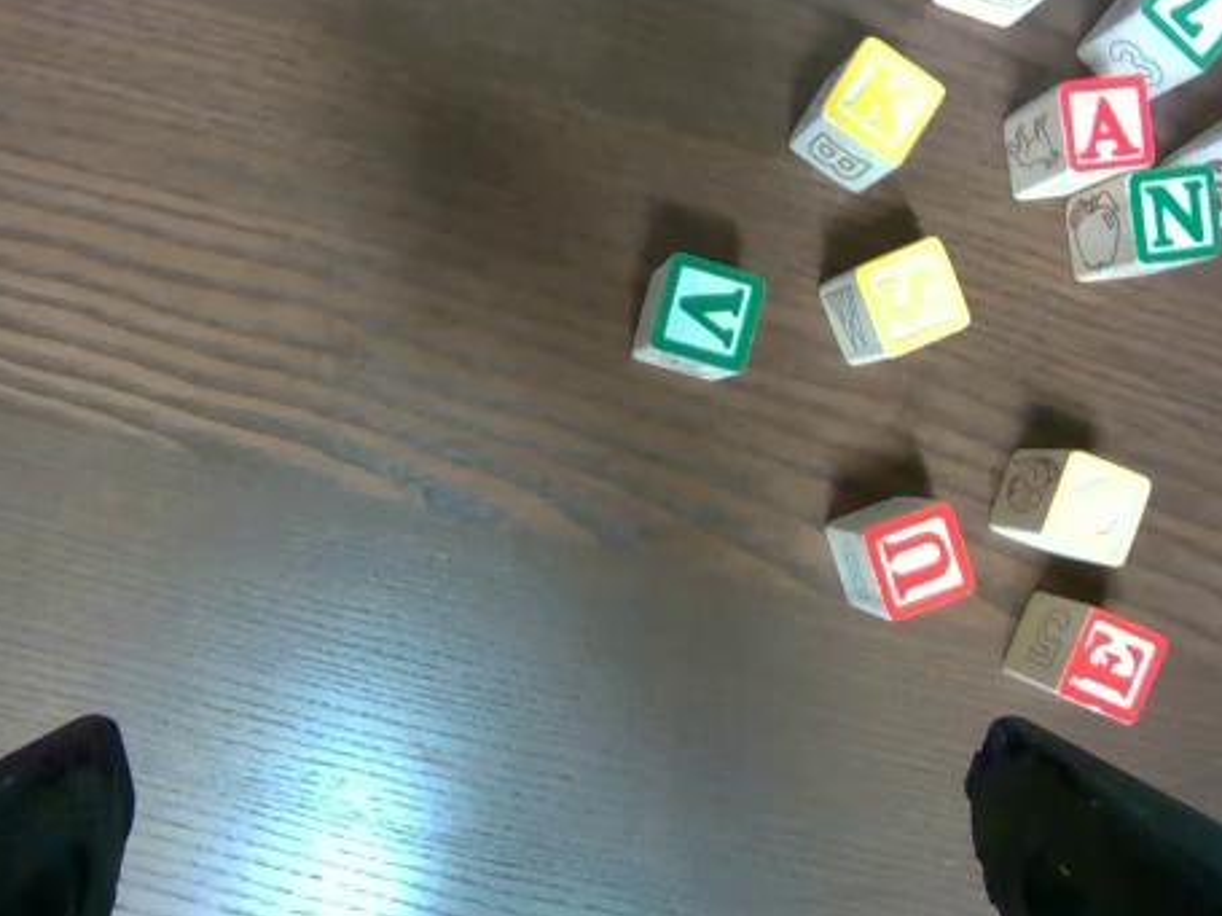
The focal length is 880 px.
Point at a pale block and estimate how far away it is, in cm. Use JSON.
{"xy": [1070, 498], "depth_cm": 27.2}
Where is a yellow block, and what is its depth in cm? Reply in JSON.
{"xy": [887, 98], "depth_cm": 26.5}
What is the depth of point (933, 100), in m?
0.266
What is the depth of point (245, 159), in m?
0.281
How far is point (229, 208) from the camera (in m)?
0.280
